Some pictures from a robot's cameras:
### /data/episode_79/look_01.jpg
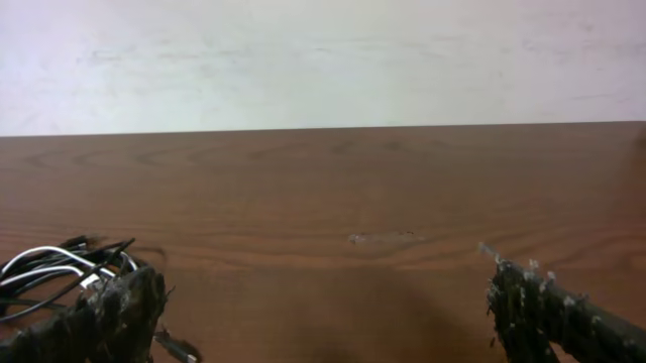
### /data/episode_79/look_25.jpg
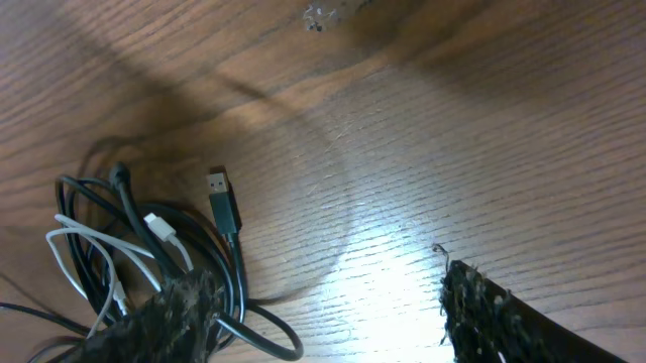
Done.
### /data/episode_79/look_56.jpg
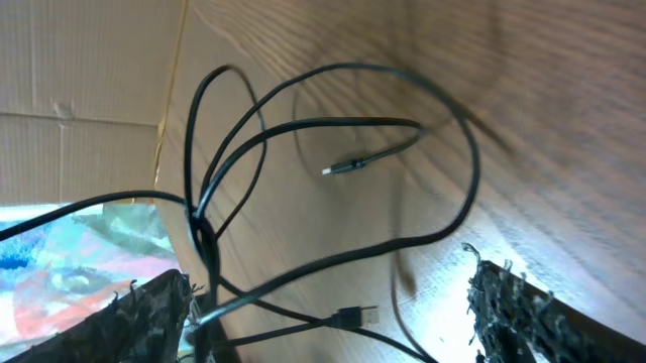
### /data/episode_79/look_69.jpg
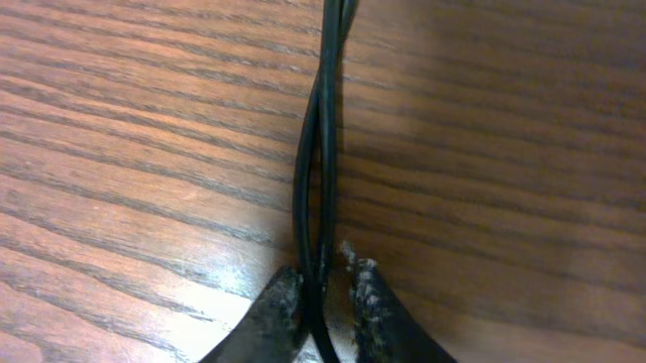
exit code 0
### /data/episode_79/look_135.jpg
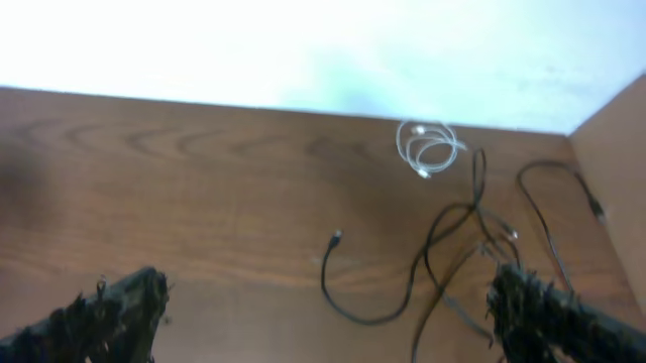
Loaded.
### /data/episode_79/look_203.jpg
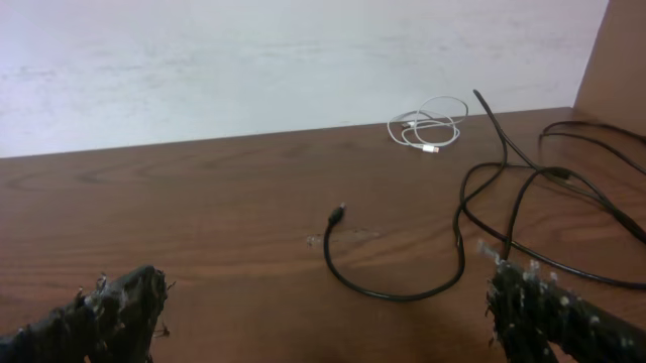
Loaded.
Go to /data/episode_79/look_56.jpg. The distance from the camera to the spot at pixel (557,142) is 17.8 cm.
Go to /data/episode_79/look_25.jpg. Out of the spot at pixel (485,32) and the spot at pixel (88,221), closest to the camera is the spot at pixel (485,32).
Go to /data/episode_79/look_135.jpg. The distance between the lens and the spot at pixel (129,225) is 53.0 cm.
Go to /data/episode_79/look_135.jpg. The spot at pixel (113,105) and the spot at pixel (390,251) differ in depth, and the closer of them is the spot at pixel (390,251).
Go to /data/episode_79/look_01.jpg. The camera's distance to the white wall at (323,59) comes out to 55.3 cm.
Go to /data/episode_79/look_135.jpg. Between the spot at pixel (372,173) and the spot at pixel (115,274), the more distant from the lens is the spot at pixel (372,173).
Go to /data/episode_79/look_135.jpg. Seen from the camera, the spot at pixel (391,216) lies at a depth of 57.6 cm.
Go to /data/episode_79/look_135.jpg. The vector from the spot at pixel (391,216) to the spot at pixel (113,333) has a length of 53.2 cm.
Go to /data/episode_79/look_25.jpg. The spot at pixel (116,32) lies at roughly 20.8 cm from the camera.
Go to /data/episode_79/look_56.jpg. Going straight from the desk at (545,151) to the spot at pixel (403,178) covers 9.6 cm.
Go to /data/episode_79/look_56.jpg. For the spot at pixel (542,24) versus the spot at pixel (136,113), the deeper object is the spot at pixel (136,113).
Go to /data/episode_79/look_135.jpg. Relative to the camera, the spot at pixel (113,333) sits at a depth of 7.3 cm.
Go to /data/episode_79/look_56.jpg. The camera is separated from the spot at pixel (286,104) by 37.0 cm.
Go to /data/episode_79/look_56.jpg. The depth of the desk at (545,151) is 18.2 cm.
